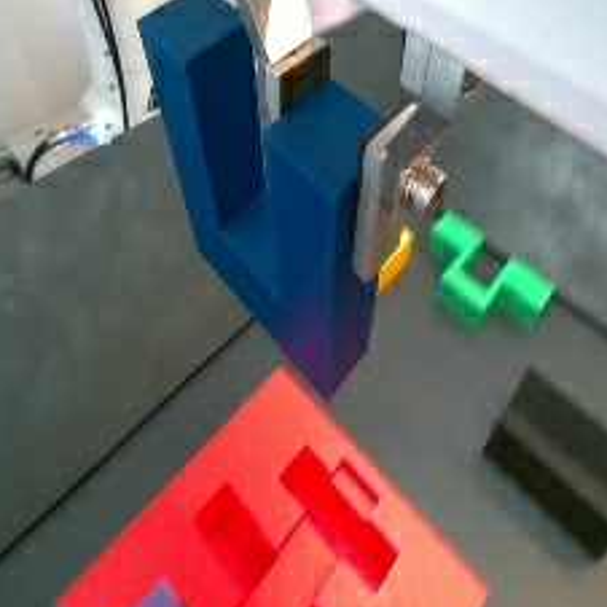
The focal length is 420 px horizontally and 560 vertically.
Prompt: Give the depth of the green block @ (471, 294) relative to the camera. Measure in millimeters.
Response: 522

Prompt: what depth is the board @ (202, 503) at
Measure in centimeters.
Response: 35

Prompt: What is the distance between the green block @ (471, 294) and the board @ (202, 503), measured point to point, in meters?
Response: 0.37

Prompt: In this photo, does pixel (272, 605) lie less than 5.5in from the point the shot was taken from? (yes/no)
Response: no

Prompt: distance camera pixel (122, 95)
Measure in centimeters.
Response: 56

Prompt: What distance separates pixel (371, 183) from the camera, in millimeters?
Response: 117

